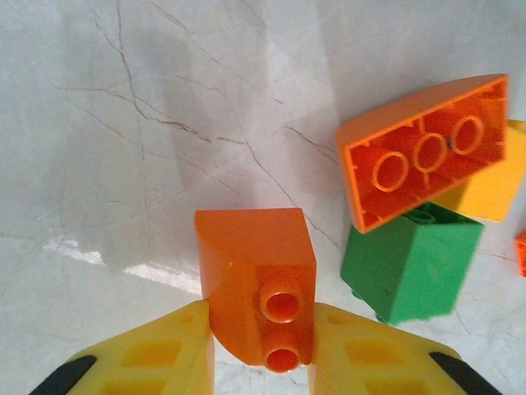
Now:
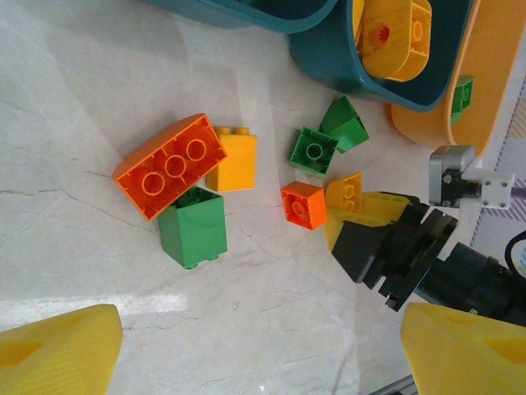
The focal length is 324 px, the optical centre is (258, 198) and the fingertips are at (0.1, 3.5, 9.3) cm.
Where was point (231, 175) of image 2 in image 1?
[481, 193]
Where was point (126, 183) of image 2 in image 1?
[359, 159]
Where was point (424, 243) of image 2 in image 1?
out of view
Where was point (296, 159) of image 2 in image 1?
out of view
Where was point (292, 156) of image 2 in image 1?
out of view
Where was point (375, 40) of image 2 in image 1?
out of view
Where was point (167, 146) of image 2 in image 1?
[431, 115]
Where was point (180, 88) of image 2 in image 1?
[453, 32]
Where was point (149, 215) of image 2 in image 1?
[367, 221]
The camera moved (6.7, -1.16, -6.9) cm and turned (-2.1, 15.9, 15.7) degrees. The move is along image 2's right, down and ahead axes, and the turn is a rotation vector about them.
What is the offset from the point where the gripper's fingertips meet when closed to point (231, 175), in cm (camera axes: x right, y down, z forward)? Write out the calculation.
In image 1: (481, 193)
Lens distortion: small
Without the rotation = (481, 193) rotated by (2.1, -15.9, -15.7) degrees = (359, 141)
Shift in x = 359 − 231 = 128 px
Pixels from centre = 359 − 258 = 101 px
Depth = (focal length × move right − pixels from centre × move ahead) ÷ shift = (324 × 6.7 − 101 × (-6.9)) ÷ 128 = (2170.8 − (-696.9)) ÷ 128 = 2867.7 ÷ 128 = 22.4 cm
Right of the camera = (x − centre x) × depth ÷ focal length = (231 − 258) × 22.4 ÷ 324 = -1.9 cm
Down from the camera = (y − centre y) × depth ÷ focal length = (175 − 198) × 22.4 ÷ 324 = -1.6 cm
Offset = (right, down, depth) − fingertips = (-1.9, -1.6, 22.4) − (0.1, 3.5, 9.3) = (-2.0, -5.1, 13.1) cm
If I closed now, would that point be between the fingertips? no
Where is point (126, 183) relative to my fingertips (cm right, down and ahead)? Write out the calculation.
In image 1: (359, 159)
Lens distortion: small
Without the rotation = (359, 159) rotated by (2.1, -15.9, -15.7) degrees = (252, 136)
Shift in x = 252 − 126 = 126 px
Pixels from centre = 252 − 258 = -6 px
Depth = (focal length × move right − pixels from centre × move ahead) ÷ shift = (324 × 6.7 − (-6) × (-6.9)) ÷ 126 = (2170.8 − 41.4) ÷ 126 = 2129.4 ÷ 126 = 16.9 cm
Right of the camera = (x − centre x) × depth ÷ focal length = (126 − 258) × 16.9 ÷ 324 = -6.9 cm
Down from the camera = (y − centre y) × depth ÷ focal length = (183 − 198) × 16.9 ÷ 324 = -0.8 cm
Offset = (right, down, depth) − fingertips = (-6.9, -0.8, 16.9) − (0.1, 3.5, 9.3) = (-7.0, -4.3, 7.6) cm
If I closed now, would that point be between the fingertips? no
